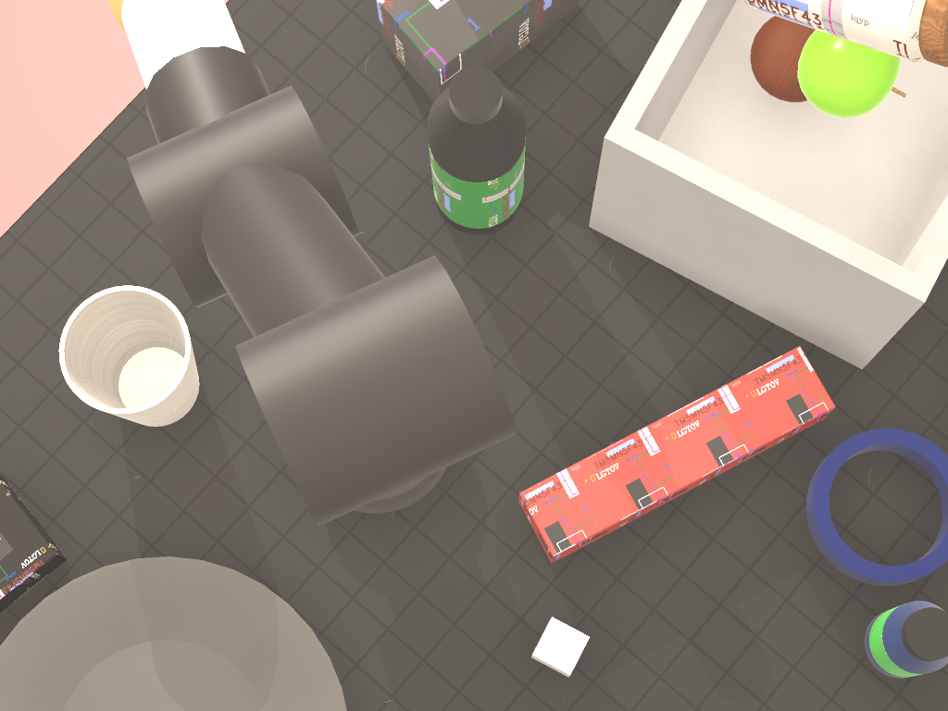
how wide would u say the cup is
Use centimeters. 8.4
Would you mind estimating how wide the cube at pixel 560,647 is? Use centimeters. 2.5
